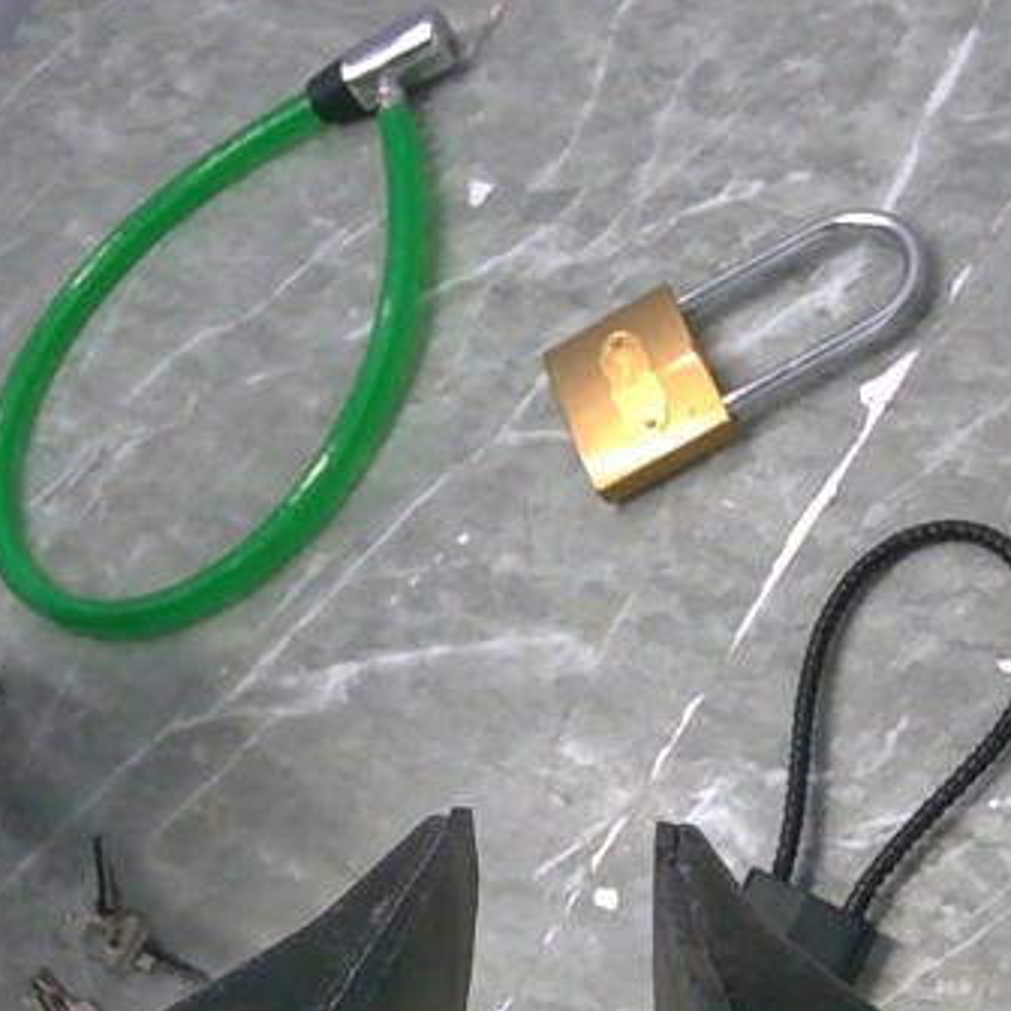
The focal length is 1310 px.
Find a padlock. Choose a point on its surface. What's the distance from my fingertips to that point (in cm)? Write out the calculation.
Where the fingertips would meet: pixel (556, 847), depth ~ 14.9 cm
Padlock: pixel (651, 410), depth ~ 38.3 cm
Forward = object depth - fingertip depth = 38.3 - 14.9 = 23.4 cm
Right of the fingertips ~ 1.9 cm
Down from the fingertips ~ -9.8 cm
Distance = sqrt(forward**2 + right**2 + down**2) = sqrt(23.4**2 + 1.9**2 + (-9.8)**2) = 25.4 cm
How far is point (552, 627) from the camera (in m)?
0.391
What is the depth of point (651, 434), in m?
0.381
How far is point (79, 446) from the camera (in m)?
0.506
